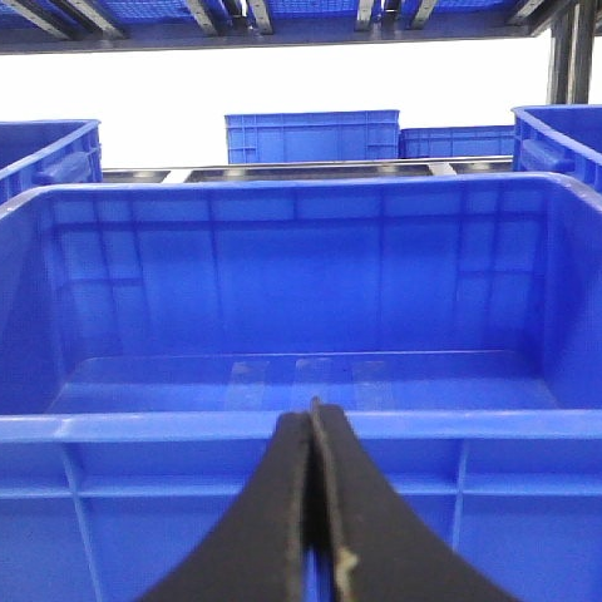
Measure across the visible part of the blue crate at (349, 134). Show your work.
Actual size ≈ 42.5 cm
Opposite edges: (228, 139), (398, 134)
Apparent size = √((398 - 228)² + (139 - 134)²) = 170 px
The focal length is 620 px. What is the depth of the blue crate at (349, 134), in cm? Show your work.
Depth = focal length · actual size / apparent size = 620 · 42.5 / 170 = 155.0 cm
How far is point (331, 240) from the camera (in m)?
0.510
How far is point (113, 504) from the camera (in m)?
0.228
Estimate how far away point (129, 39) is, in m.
2.057
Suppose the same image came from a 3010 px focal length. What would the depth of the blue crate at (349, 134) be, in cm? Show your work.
Depth = focal length · actual size / apparent size = 3010 · 42.5 / 170 = 752.5 cm
